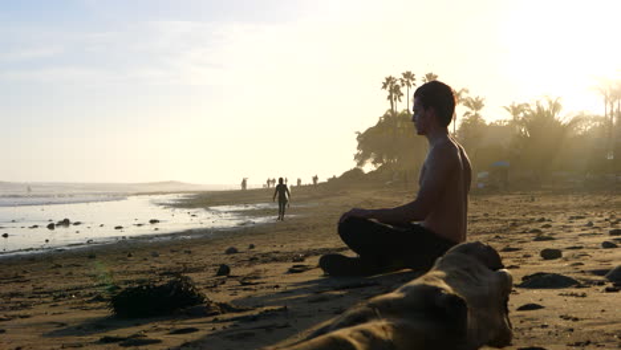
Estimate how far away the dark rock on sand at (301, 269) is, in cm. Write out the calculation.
Opposite edges: (287, 269), (313, 267)
Real span ≈ 31.0 cm
Span in pixels = √((313 − 287)² + (269 − 267)²) = 26 px
Focal length ≈ 670 px
Distance from the camera = focal length × real span ÷ span in pixels = 670 × 31.0 ÷ 26 = 798.8 cm
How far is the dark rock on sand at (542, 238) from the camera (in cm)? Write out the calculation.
Opposite edges: (533, 239), (555, 238)
Real span ≈ 33.0 cm
Span in pixels = √((555 − 533)² + (239 − 238)²) = 22 px
Distance from the camera = focal length × real span ÷ span in pixels = 670 × 33.0 ÷ 22 = 1005.0 cm
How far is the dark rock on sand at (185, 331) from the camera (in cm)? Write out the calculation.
Opposite edges: (168, 332), (198, 329)
Real span ≈ 19.9 cm
Span in pixels = √((198 − 168)² + (332 − 329)²) = 30 px
Distance from the camera = focal length × real span ÷ span in pixels = 670 × 19.9 ÷ 30 = 444.4 cm
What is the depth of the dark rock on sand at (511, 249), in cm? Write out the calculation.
Opposite edges: (500, 250), (521, 249)
Real span ≈ 28.0 cm
Span in pixels = √((521 − 500)² + (250 − 249)²) = 21 px
Distance from the camera = focal length × real span ÷ span in pixels = 670 × 28.0 ÷ 21 = 893.3 cm
